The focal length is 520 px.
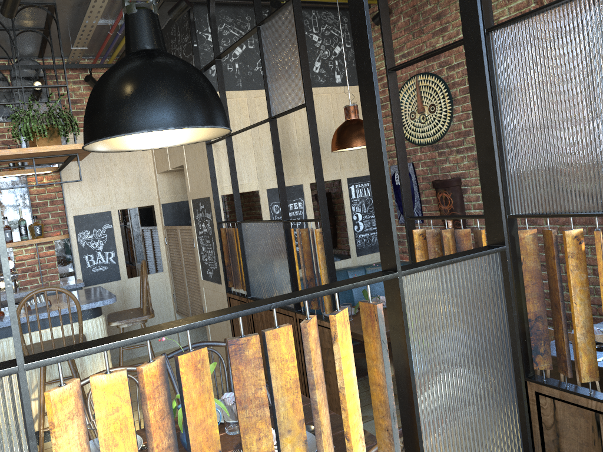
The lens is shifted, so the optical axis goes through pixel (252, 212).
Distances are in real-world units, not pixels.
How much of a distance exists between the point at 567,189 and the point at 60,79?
16.6ft

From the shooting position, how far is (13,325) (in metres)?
0.76

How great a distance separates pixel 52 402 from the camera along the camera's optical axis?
790mm

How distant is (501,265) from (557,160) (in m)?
0.66

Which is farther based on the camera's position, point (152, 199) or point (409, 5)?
point (152, 199)

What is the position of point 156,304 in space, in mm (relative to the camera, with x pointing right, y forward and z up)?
(-1080, 5858, -1039)

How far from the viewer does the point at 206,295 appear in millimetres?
4881

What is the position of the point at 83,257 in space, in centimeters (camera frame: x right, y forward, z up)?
(-180, 553, -48)

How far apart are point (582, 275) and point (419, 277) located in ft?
2.93

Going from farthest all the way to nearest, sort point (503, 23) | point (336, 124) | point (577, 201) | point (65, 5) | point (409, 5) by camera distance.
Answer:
point (336, 124) → point (409, 5) → point (65, 5) → point (503, 23) → point (577, 201)

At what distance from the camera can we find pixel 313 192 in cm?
481

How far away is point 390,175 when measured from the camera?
4985 mm

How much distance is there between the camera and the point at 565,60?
161cm

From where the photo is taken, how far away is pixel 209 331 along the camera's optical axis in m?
4.94

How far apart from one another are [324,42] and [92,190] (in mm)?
2849

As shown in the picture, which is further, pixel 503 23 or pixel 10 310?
pixel 503 23

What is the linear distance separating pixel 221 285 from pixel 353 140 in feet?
5.58

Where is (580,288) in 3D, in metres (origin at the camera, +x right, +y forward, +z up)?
(1.06, 1.67, -0.24)

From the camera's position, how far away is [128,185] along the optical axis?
5.76 metres

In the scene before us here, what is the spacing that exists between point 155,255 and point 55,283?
1.08 m

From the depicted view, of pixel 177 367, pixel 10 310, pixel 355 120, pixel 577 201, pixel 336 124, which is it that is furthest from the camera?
pixel 336 124

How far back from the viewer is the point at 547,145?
5.60 ft

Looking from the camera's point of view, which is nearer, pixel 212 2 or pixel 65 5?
pixel 212 2
